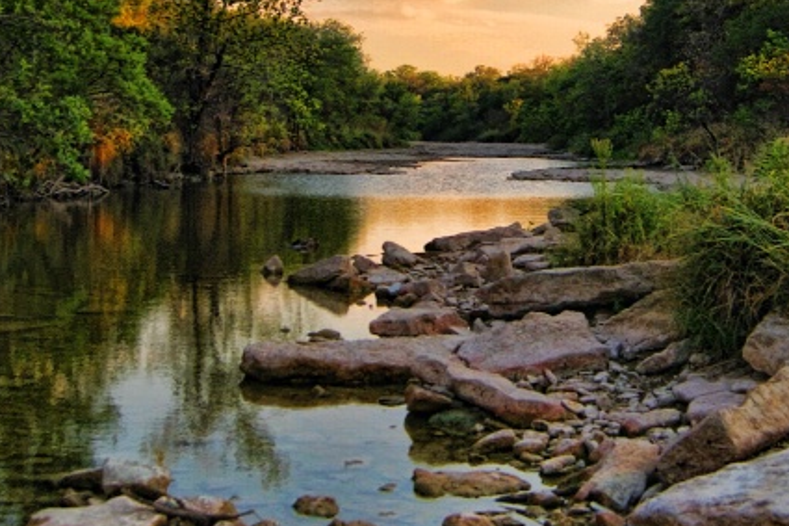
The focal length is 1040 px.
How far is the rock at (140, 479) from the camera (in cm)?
575.0
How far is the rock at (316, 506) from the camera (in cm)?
561.3
